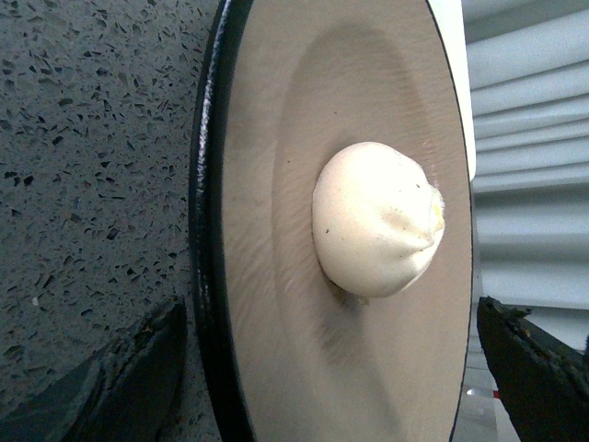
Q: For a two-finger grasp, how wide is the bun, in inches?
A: About 1.8 in.
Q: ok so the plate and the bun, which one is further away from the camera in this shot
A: The bun is farther.
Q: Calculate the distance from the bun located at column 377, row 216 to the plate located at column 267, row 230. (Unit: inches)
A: That's roughly 1.7 in.
